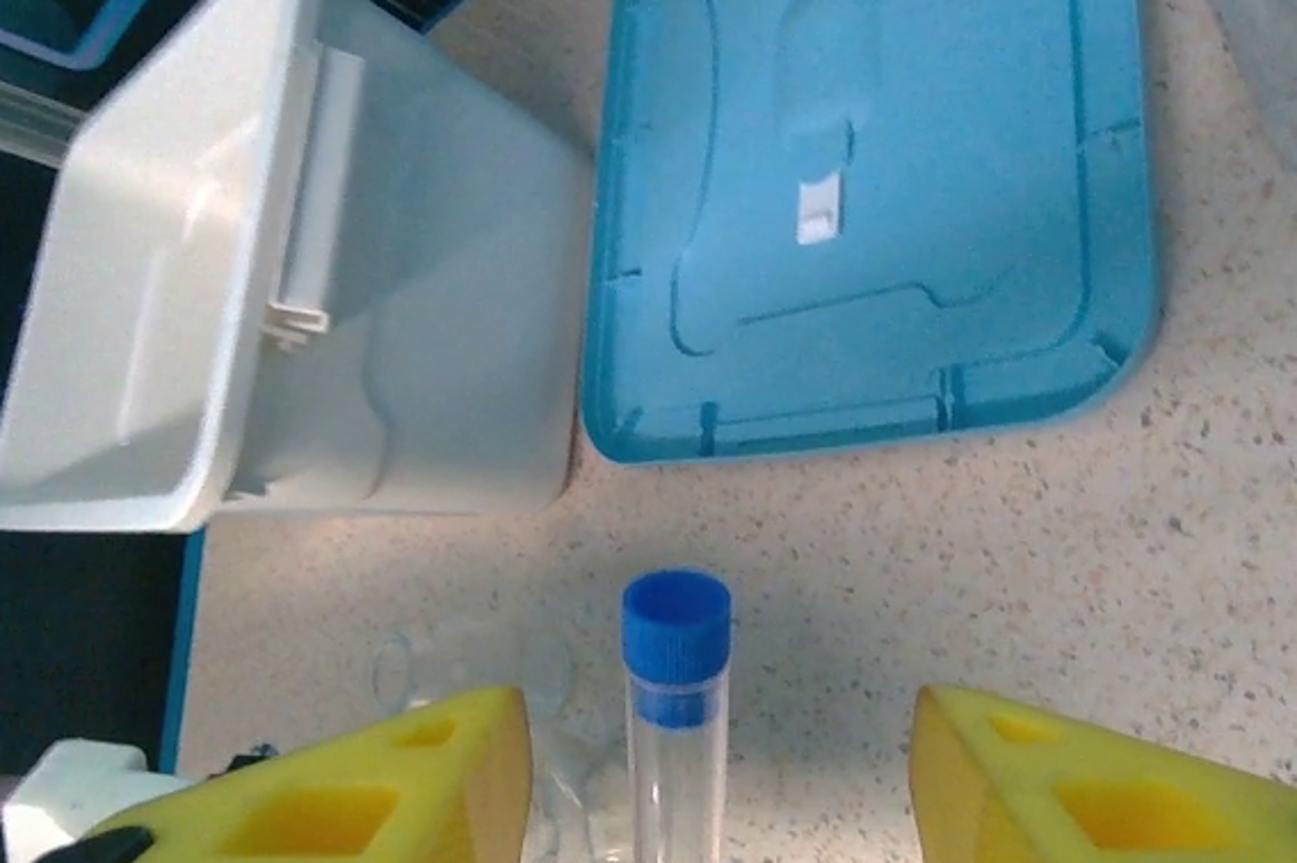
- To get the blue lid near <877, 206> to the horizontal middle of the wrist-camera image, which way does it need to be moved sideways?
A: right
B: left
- B
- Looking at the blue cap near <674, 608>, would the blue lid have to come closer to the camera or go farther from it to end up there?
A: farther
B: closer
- B
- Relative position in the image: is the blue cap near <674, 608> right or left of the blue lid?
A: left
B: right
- A
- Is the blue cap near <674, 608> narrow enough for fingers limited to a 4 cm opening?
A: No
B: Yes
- B
